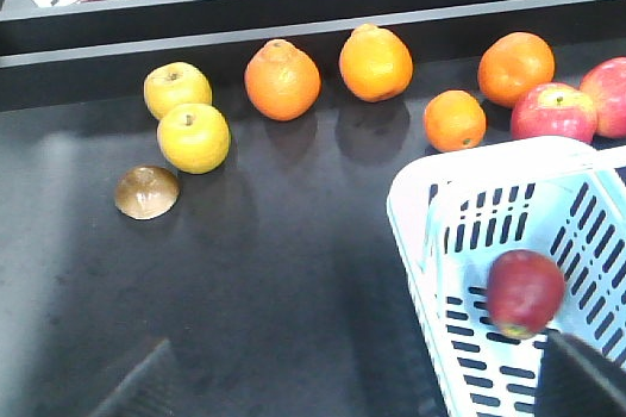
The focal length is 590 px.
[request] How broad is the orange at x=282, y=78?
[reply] ~3.5 inches
